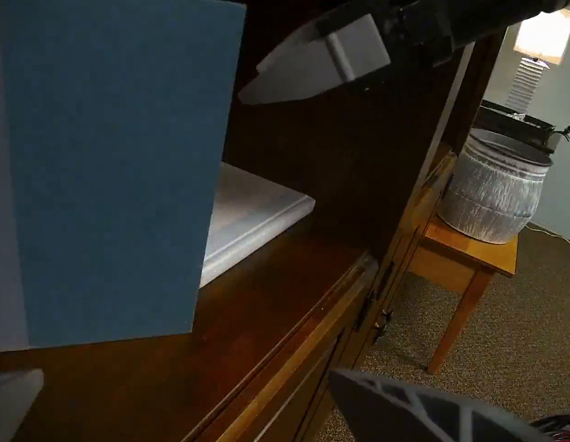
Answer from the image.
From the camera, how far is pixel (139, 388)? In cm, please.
~28.8 cm
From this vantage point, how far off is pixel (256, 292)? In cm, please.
~41.9 cm
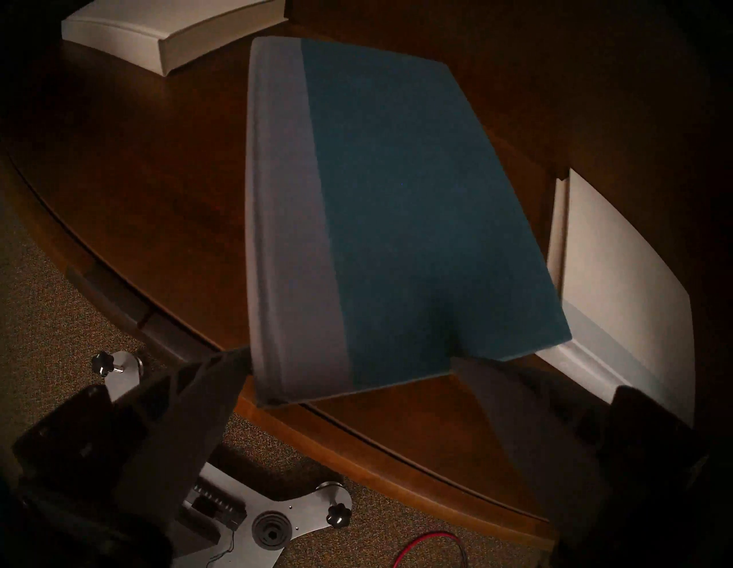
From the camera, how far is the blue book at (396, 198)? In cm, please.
~13.1 cm
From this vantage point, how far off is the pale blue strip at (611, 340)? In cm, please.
~16.4 cm
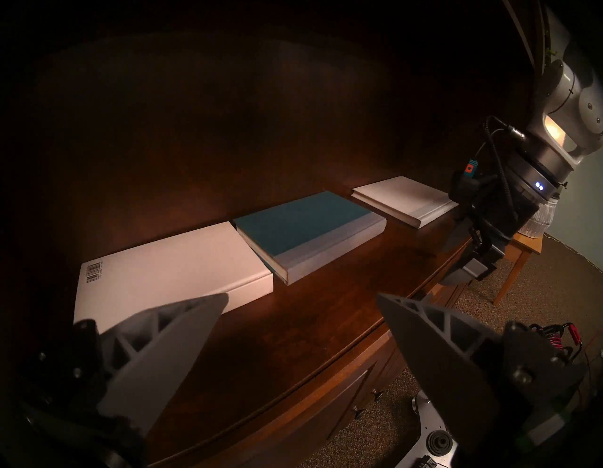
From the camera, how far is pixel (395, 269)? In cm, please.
~36.2 cm
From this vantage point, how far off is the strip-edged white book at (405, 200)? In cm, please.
~54.5 cm
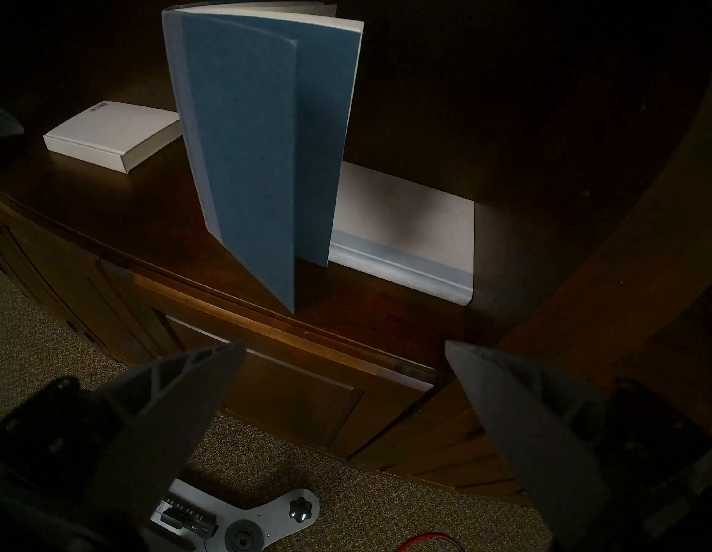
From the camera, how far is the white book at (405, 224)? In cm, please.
~39.2 cm
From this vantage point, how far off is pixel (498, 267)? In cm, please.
~28.0 cm
